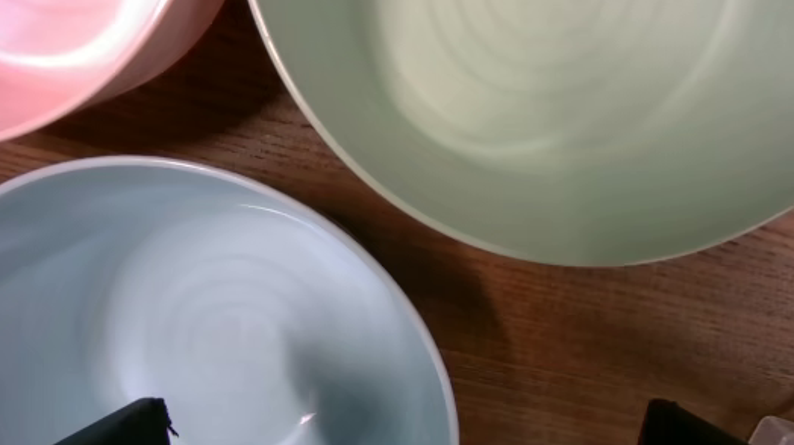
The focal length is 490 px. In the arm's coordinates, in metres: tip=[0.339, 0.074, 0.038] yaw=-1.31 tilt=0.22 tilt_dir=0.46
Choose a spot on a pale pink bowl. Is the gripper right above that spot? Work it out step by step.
Pale pink bowl: at (40, 43)
Spot straight below the gripper: (406, 376)
Gap right in the picture ≈ -0.097 m
Gap up in the picture ≈ 0.076 m
Picture right, in the arm's axes = (cos(yaw), sin(yaw)) = (cos(-1.31), sin(-1.31)) = (0.258, -0.966)
Picture up, in the arm's axes = (-sin(yaw), cos(yaw)) = (0.966, 0.258)
Move = gap right * picture right + gap up * picture up = -0.097 * (0.258, -0.966) + 0.076 * (0.966, 0.258) = (0.048, 0.113) m
Target = tip + move = (0.339, 0.074) + (0.048, 0.113) = (0.387, 0.187) m
Distance to move = sqrt(0.048^2 + 0.113^2) = 0.123 m
Lined up (within 0.02 m)? 0.123 >= 0.02, so no
